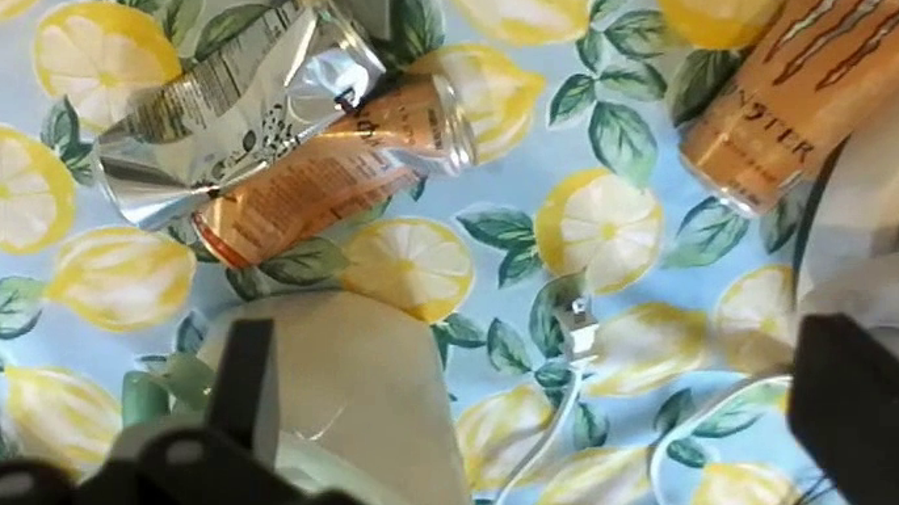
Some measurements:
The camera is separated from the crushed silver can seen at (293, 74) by 447 mm.
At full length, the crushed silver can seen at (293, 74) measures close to 146 mm.
